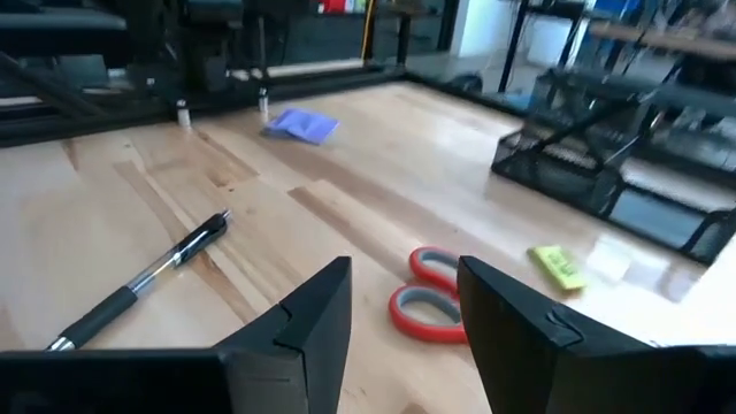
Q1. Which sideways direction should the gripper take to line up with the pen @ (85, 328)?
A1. left

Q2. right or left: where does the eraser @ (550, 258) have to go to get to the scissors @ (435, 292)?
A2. left

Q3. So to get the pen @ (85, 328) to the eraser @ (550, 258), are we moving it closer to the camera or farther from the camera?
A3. farther

